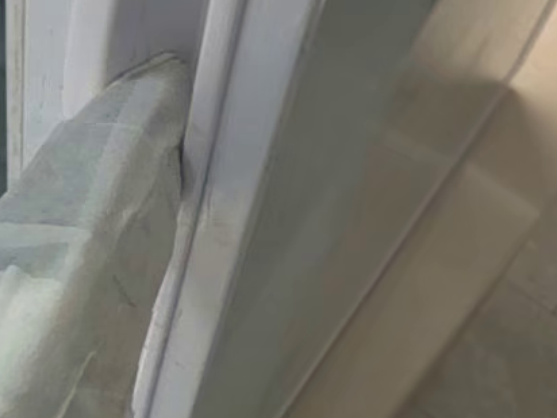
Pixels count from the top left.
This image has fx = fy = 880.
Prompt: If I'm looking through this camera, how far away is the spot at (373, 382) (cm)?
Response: About 42.1 cm

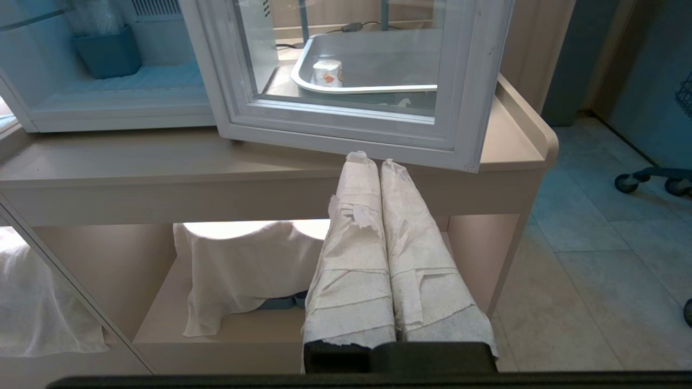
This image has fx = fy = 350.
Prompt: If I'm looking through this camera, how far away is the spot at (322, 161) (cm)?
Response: About 50.6 cm

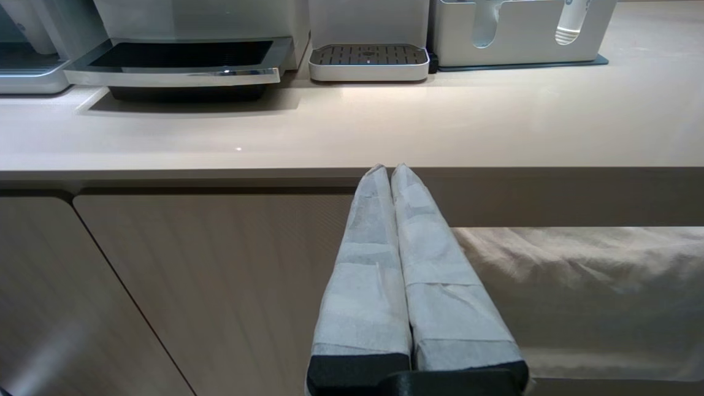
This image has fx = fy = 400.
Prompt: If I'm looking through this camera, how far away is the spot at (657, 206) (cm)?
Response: About 49.2 cm

